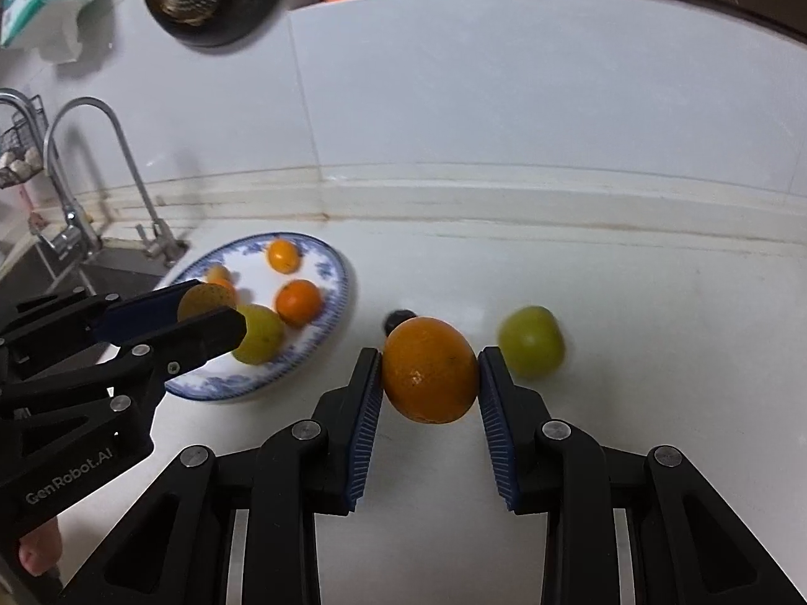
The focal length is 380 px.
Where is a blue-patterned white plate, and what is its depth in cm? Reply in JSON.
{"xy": [222, 378], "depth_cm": 26.5}
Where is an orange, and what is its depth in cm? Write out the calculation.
Pixel: (429, 361)
Edge pixels: (430, 318), (430, 422)
Span in the image = 422 - 318 = 104 px
Real span ≈ 3.2 cm
Distance from the camera = focal length × real span / span in the image = 380 × 3.2 / 104 = 11.7 cm
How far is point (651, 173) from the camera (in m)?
0.358
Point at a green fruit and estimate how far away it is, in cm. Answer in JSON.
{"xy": [532, 344], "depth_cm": 23.6}
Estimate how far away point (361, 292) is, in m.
0.350
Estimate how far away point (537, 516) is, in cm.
17.9
